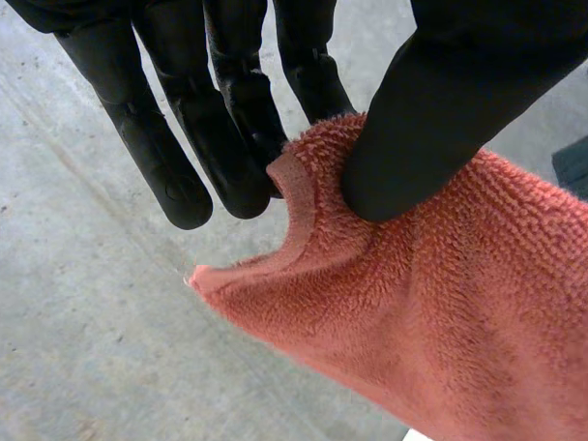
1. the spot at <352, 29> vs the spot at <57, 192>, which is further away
the spot at <352, 29>
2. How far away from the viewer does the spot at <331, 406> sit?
69.5 centimetres
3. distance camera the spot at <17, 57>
74.0 centimetres
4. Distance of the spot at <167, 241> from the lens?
71.1 centimetres
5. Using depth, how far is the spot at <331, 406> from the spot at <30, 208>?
64.4 centimetres
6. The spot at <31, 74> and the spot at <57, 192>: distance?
26.0 centimetres
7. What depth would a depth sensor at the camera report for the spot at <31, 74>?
73.6 centimetres
